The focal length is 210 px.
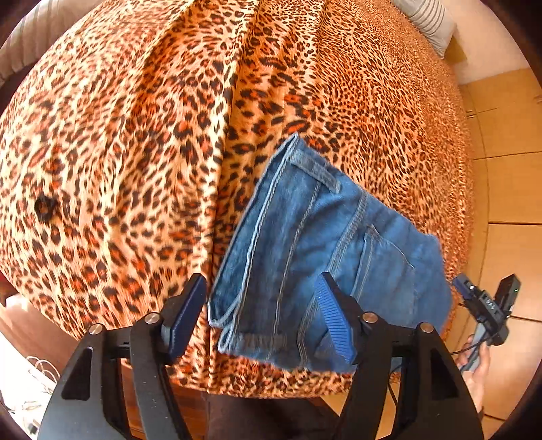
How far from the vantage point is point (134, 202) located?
0.156 m

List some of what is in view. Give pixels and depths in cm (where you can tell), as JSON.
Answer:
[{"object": "leopard-print bedspread", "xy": [135, 135], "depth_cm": 15.1}, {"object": "striped pillow", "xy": [426, 17]}, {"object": "blue denim pants", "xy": [322, 250]}, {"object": "tiled floor", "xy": [508, 169]}]

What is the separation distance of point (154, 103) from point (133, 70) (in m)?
0.055

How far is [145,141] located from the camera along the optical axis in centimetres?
15.6

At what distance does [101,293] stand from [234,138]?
19.8cm

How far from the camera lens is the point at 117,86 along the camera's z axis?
139mm

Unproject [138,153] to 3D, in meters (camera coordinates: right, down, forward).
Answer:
(-0.110, -0.061, 0.155)

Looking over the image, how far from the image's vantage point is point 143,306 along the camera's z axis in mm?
159

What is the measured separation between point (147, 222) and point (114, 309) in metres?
0.096

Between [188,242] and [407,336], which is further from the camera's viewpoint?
[188,242]

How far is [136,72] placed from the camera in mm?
141

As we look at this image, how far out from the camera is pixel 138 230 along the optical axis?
0.158 meters

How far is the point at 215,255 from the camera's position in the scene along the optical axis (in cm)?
17.5

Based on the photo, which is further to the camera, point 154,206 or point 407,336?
point 154,206

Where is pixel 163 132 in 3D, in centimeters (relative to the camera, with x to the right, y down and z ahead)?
(-8.7, -8.1, 15.8)

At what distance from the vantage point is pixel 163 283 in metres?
0.164

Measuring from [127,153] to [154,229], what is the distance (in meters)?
0.073
